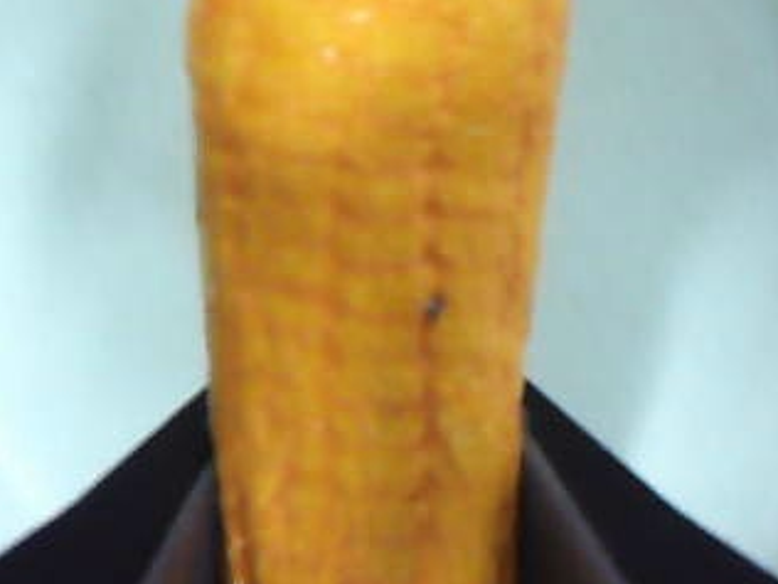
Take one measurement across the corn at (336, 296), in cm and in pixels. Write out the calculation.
Physical span ≈ 2.9 cm
Edges: (208, 296), (530, 296)
Span in pixels = 530 - 208 = 322 px
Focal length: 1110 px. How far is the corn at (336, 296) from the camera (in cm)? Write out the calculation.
Depth = focal length * physical span / span in pixels = 1110 * 2.9 / 322 = 10.0 cm
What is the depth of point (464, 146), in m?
0.091
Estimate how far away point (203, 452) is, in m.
0.108
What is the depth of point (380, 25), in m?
0.087
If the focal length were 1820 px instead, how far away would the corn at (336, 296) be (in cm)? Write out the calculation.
Depth = focal length * physical span / span in pixels = 1820 * 2.9 / 322 = 16.4 cm
